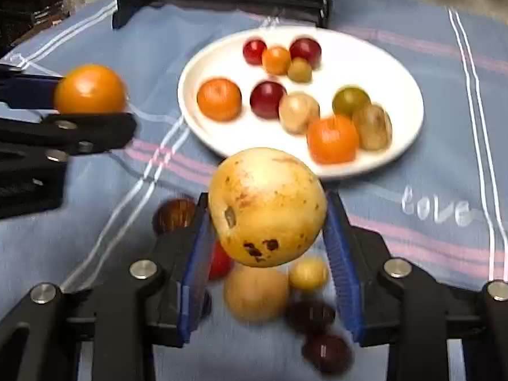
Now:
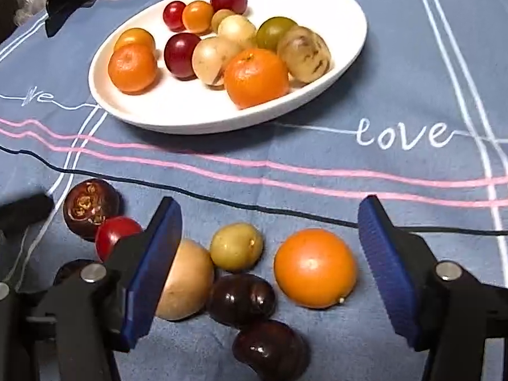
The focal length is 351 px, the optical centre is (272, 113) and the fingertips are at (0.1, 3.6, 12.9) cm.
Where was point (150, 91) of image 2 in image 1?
[231, 122]
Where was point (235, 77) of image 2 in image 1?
[319, 136]
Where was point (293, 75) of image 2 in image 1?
[362, 143]
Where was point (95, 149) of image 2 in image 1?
[178, 166]
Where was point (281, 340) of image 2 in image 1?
[339, 347]
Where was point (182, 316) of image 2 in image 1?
[260, 321]
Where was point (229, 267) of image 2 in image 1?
[302, 288]
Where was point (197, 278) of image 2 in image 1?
[278, 293]
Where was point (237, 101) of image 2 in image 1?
[316, 156]
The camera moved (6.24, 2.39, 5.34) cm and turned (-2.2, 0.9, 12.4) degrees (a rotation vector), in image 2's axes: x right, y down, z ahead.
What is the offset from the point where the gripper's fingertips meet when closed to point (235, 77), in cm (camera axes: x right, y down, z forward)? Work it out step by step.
Same point in image 1: (319, 136)
Lens distortion: small
Corrected for the turn = (319, 136) rotated by (2.2, -0.9, -12.4) degrees = (316, 113)
Shift in x = 316 - 235 = 81 px
Pixels from centre = 316 - 272 = 44 px
Depth = (focal length * move right - pixels from centre * move ahead) / shift = (351 * 6.24 - 44 * 5.34) / 81 = (2190.24 - 234.96) / 81 = 1955.28 / 81 = 24.1 cm
Right of the camera = (x - centre x) * depth / focal length = (235 - 272) * 24.1 / 351 = -2.5 cm
Down from the camera = (y - centre y) * depth / focal length = (77 - 113) * 24.1 / 351 = -2.5 cm
Offset = (right, down, depth) - fingertips = (-2.5, -2.5, 24.1) - (0.1, 3.6, 12.9) = (-2.6, -6.1, 11.2) cm
Would the fingertips close on that exact spot? no
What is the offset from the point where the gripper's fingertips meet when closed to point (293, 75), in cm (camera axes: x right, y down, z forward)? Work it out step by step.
Same point in image 1: (362, 143)
Lens distortion: small
Corrected for the turn = (362, 143) rotated by (2.2, -0.9, -12.4) degrees = (359, 110)
Shift in x = 359 - 293 = 66 px
Pixels from centre = 359 - 272 = 87 px
Depth = (focal length * move right - pixels from centre * move ahead) / shift = (351 * 6.24 - 87 * 5.34) / 66 = (2190.24 - 464.58) / 66 = 1725.66 / 66 = 26.1 cm
Right of the camera = (x - centre x) * depth / focal length = (293 - 272) * 26.1 / 351 = 1.6 cm
Down from the camera = (y - centre y) * depth / focal length = (75 - 113) * 26.1 / 351 = -2.8 cm
Offset = (right, down, depth) - fingertips = (1.6, -2.8, 26.1) - (0.1, 3.6, 12.9) = (1.5, -6.4, 13.2) cm
Would the fingertips close on that exact spot? no
